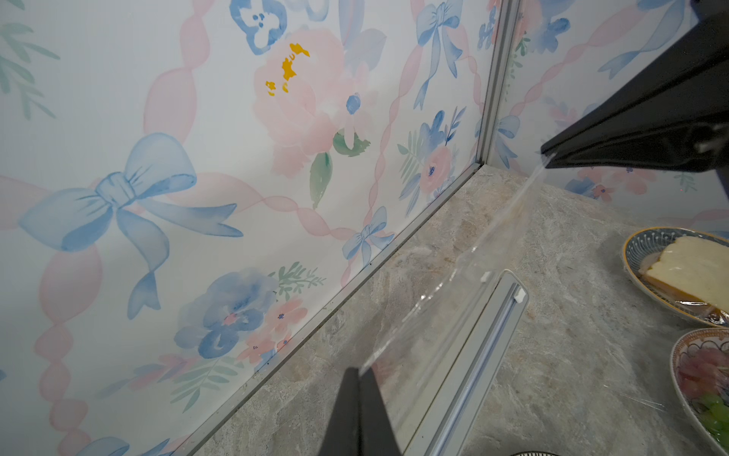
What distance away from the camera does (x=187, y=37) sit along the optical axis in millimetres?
247

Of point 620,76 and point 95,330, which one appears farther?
point 620,76

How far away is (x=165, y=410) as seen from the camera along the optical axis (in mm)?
387

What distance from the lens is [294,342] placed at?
1.681ft

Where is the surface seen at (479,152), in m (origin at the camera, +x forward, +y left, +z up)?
(0.809, -0.382, 0.234)

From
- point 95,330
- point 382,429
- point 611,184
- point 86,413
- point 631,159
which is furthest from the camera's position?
point 611,184

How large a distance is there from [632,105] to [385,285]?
1.536 ft

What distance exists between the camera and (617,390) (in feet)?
1.254

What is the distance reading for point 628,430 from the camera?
352 mm

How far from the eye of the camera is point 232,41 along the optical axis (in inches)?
10.75

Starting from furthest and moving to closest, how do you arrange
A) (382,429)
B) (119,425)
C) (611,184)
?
(611,184) → (119,425) → (382,429)

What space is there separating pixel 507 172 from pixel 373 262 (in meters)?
0.481

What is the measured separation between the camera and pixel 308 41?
32.8 cm

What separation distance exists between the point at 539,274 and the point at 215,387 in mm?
647

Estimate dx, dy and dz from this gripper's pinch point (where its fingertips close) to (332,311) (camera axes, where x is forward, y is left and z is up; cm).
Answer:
(44.5, 5.6, -10.8)

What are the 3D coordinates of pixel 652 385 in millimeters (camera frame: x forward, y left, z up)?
(380, -440, -215)

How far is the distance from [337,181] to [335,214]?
0.202 feet

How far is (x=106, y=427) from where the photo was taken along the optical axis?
1.089 ft

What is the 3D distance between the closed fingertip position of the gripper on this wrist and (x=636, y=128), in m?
0.177

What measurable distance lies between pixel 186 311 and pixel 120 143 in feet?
0.694

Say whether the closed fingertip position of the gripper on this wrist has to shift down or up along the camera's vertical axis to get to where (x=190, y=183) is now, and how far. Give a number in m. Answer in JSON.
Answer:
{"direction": "up", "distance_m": 0.103}

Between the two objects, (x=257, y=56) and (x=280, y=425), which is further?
(x=280, y=425)

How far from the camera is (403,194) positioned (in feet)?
2.053

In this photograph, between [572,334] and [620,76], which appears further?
[620,76]

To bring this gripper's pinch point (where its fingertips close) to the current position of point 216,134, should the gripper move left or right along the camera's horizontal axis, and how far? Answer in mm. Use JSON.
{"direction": "left", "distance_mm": 166}

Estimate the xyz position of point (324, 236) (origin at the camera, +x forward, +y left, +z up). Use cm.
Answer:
(49.1, 6.6, -1.0)

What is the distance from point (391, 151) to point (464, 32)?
0.289 m
